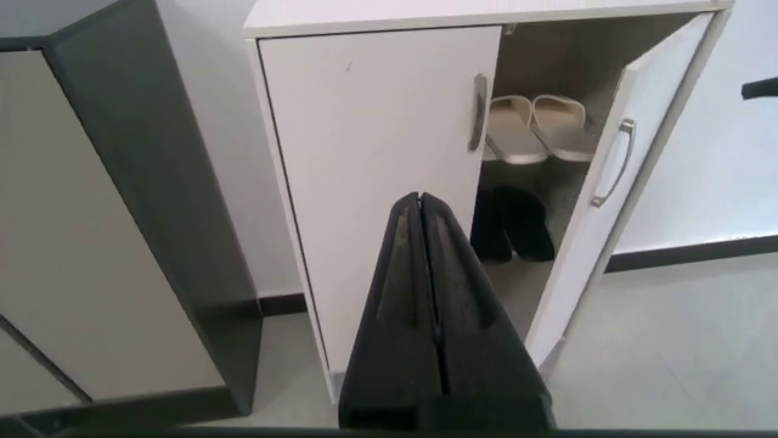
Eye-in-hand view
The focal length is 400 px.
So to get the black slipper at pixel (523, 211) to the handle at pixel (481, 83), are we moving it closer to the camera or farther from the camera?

closer

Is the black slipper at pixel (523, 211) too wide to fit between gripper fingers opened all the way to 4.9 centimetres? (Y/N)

Y.

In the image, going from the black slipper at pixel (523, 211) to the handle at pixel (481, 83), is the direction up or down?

up

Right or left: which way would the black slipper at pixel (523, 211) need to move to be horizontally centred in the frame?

left

